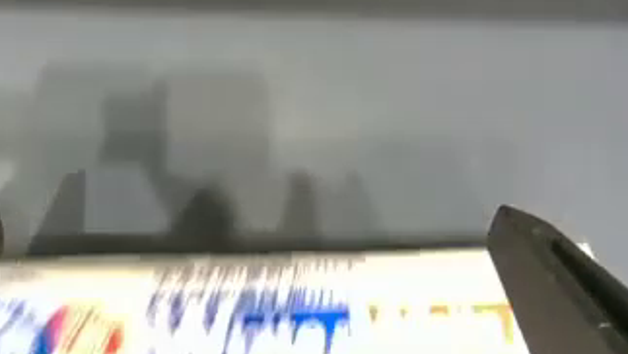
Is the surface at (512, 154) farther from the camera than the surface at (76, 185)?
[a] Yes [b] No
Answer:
a
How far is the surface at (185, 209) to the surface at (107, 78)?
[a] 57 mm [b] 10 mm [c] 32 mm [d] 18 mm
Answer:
a
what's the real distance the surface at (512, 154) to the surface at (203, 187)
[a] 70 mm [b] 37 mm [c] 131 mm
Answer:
c
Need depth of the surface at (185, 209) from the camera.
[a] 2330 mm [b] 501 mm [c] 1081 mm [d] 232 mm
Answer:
d
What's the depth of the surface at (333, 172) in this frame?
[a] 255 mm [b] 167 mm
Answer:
a
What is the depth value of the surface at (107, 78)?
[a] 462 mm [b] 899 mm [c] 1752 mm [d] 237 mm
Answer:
d
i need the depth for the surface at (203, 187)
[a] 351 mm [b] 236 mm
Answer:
b
